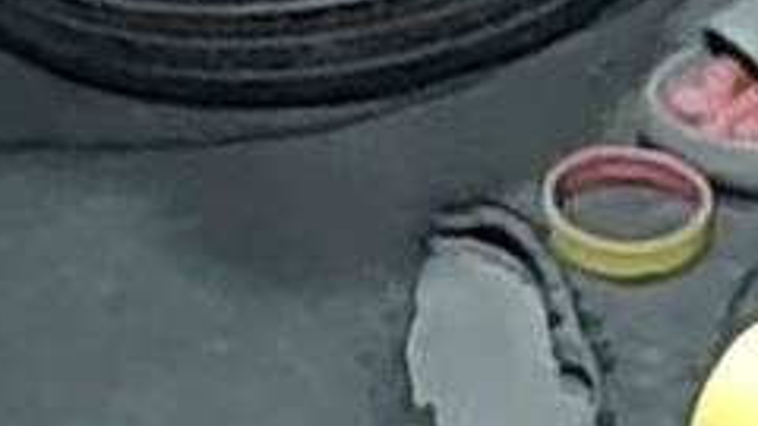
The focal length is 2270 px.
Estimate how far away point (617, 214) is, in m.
1.138
